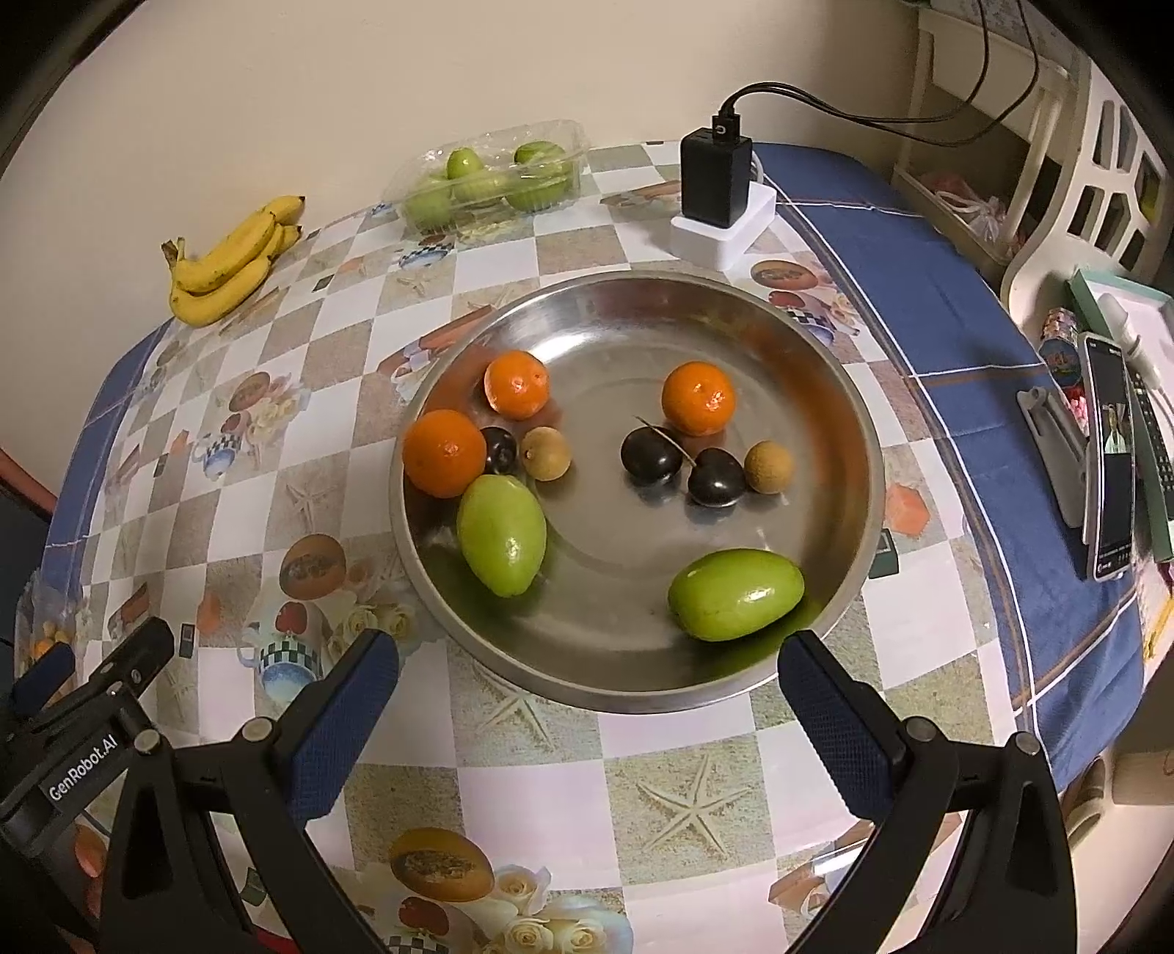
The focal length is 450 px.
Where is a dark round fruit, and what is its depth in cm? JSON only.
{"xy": [650, 459], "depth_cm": 20.3}
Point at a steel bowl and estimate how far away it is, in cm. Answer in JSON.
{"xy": [593, 637], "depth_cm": 19.3}
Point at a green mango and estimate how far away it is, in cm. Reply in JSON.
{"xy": [727, 594], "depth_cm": 16.1}
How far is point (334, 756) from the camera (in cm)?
6.9
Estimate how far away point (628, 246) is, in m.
0.306
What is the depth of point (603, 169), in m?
0.374
